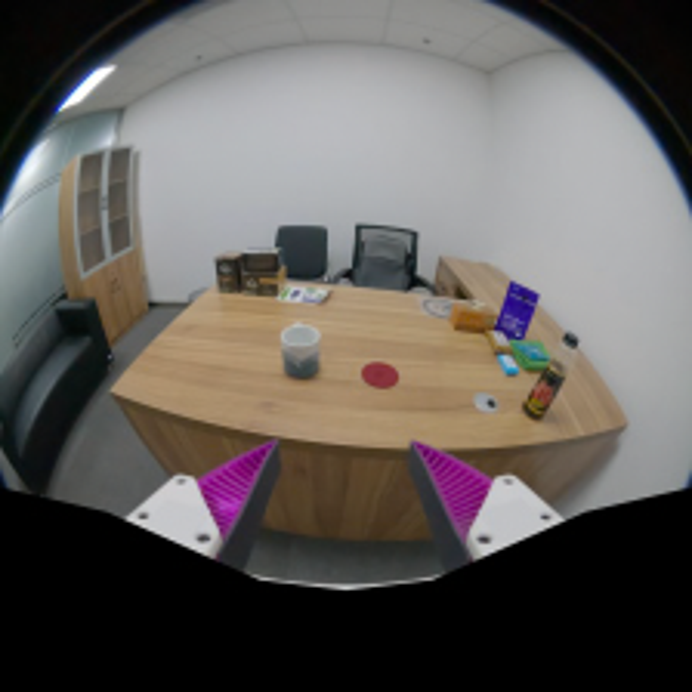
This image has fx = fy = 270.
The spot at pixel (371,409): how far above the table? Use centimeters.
0.0

